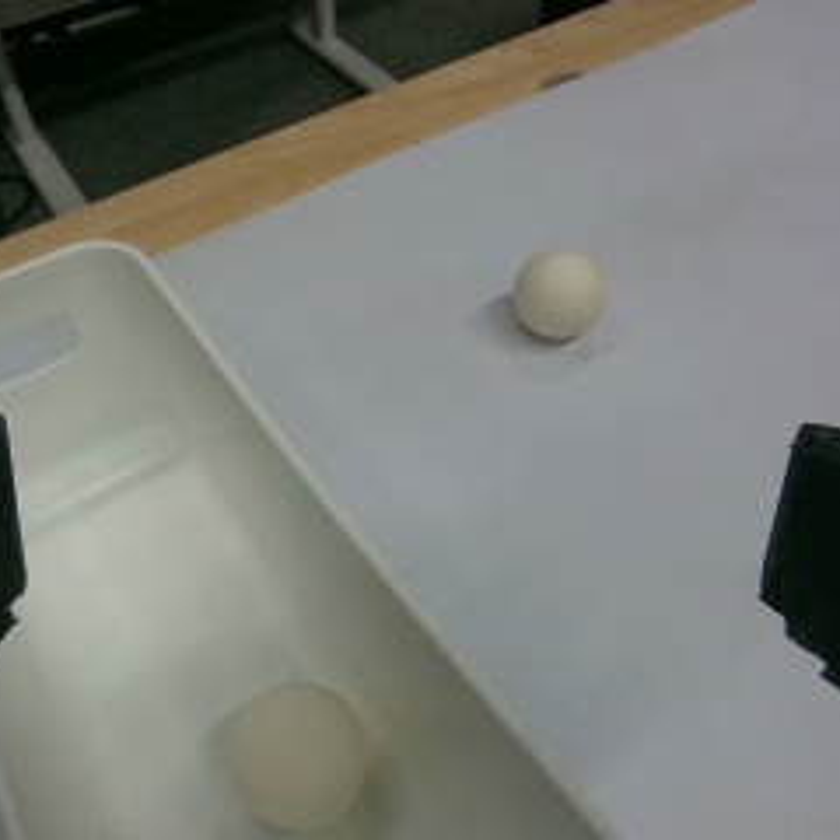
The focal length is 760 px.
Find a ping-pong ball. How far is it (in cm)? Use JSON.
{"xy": [561, 288], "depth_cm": 32.2}
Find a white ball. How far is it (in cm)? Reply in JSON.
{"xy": [299, 729], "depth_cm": 21.5}
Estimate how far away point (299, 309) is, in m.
0.368
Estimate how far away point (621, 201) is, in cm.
40.9
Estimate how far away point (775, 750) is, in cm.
23.2
